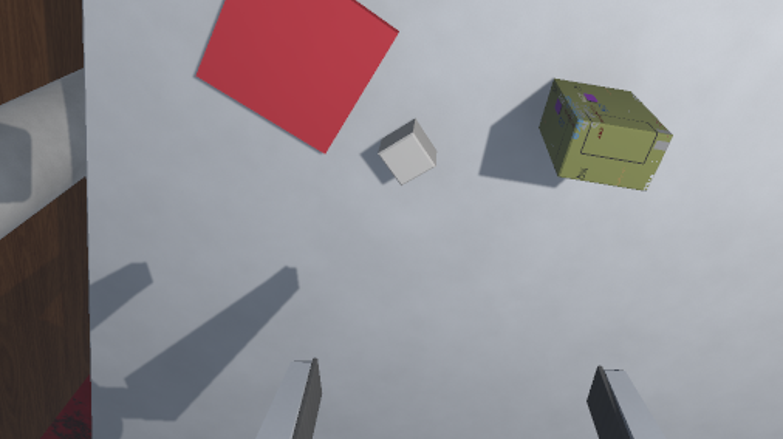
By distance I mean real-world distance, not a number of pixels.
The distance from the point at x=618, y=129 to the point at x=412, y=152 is 114mm.
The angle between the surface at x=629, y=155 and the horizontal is 0°.
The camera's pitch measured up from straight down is 32°.
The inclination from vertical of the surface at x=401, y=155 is 90°.
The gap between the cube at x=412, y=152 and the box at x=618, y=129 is 65mm.
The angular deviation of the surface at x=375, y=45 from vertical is 90°.
